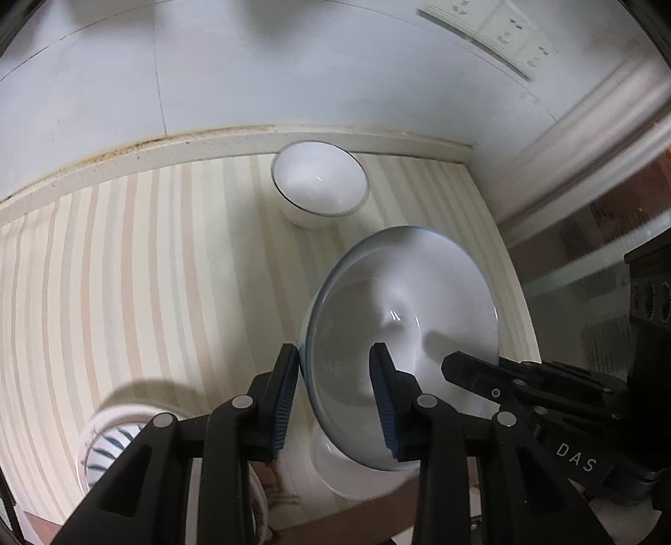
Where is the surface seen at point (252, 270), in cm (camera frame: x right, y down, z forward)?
(-9.0, -0.3, 28.7)

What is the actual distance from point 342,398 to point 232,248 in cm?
21.2

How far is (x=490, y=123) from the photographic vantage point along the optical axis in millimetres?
397

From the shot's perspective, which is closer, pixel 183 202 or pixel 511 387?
pixel 511 387

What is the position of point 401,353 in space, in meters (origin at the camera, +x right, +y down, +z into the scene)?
(0.041, 0.050, 0.161)

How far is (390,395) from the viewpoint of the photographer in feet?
0.262

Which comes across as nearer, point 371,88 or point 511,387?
point 511,387

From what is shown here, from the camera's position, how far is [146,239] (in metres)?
0.255

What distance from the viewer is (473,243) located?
0.427 meters

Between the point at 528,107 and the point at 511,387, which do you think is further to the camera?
the point at 528,107

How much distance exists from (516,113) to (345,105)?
1.117 feet

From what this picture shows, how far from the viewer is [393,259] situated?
0.505 feet

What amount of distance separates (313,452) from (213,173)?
1.146 feet

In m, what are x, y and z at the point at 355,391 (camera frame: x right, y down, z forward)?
(0.012, 0.068, 0.146)

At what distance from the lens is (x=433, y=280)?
6.18 inches

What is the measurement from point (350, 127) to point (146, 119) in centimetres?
27.6

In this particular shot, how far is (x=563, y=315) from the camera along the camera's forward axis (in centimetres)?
44.5

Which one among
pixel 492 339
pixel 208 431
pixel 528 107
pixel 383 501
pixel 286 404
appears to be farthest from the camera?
pixel 528 107

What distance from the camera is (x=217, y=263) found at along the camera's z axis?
10.87 inches

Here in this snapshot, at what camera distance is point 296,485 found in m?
0.223

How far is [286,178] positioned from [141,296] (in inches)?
8.97

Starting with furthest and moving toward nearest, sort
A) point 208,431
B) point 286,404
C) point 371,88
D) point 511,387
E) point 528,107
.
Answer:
point 528,107 → point 371,88 → point 511,387 → point 286,404 → point 208,431

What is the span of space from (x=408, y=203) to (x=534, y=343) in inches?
14.58
